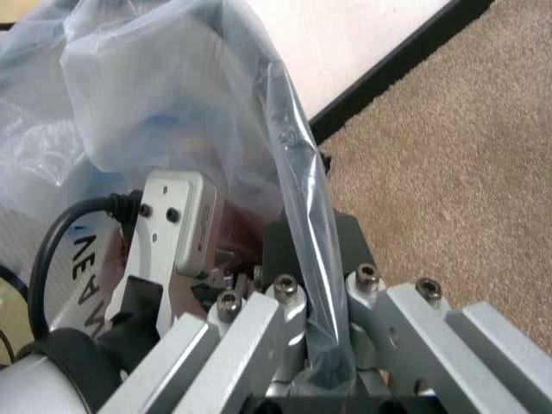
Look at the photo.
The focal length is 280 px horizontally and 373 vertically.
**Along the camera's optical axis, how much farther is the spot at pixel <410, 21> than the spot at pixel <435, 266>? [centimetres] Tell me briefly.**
Just about 8.7 cm.

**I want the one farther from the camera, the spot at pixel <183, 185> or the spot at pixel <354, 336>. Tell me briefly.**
the spot at pixel <183, 185>

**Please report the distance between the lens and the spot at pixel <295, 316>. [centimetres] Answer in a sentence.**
It's 8.7 cm away.

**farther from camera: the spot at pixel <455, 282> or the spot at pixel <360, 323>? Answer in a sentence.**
The spot at pixel <455, 282>, it's more distant.

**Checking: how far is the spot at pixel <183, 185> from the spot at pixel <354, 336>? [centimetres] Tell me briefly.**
Around 11.3 cm, point to point.

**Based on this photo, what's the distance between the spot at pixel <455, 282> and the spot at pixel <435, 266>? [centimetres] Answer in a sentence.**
They're about 2.6 cm apart.

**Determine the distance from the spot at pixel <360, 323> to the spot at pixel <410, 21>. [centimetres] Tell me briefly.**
Looks like 49.0 cm.

